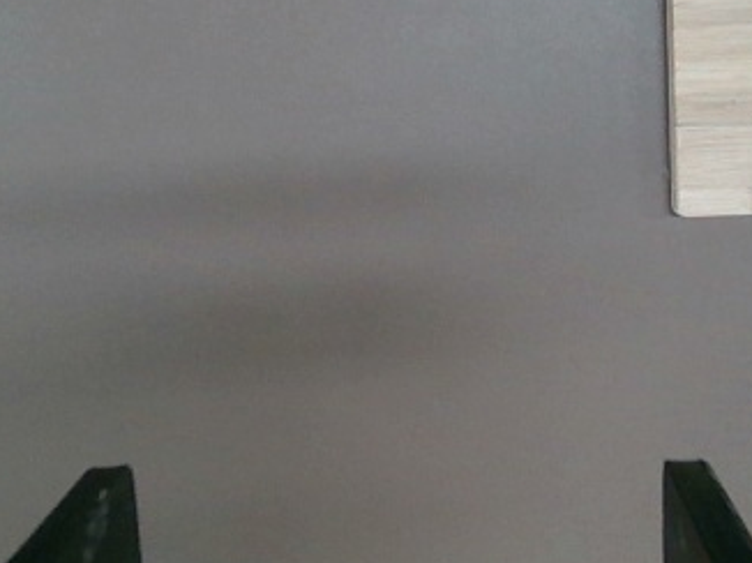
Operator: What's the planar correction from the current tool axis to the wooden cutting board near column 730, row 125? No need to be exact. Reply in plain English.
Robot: 175 mm right and 33 mm up in the end effector's frame.
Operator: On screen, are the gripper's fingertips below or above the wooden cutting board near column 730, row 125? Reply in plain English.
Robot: In the image, the gripper's fingertips are below the wooden cutting board near column 730, row 125.
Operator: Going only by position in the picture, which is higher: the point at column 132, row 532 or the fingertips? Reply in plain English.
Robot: In the picture, the fingertips appear higher than the point at column 132, row 532.
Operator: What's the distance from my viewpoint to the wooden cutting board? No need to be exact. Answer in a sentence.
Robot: The depth is 526 mm.
